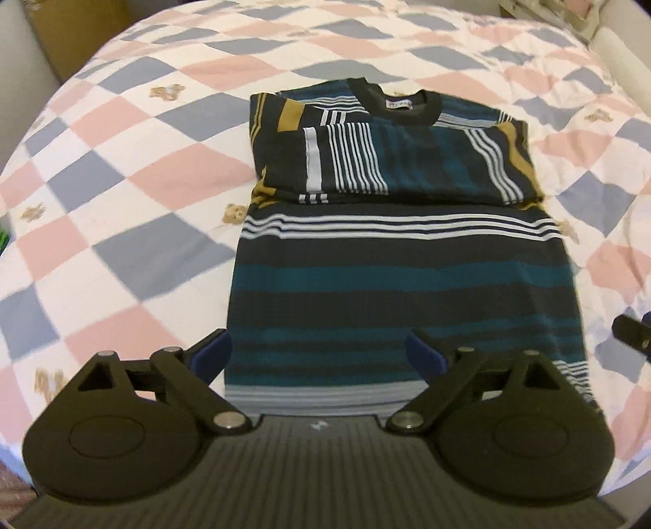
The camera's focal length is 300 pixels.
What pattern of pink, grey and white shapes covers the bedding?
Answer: checked diamonds
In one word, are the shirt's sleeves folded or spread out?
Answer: folded
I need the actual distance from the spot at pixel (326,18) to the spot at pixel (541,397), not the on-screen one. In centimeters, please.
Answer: 93.7 centimeters
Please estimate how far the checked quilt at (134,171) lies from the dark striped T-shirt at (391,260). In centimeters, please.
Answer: 42.8 centimeters
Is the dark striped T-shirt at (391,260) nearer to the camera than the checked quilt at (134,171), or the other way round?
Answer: the dark striped T-shirt
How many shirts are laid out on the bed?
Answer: one shirt
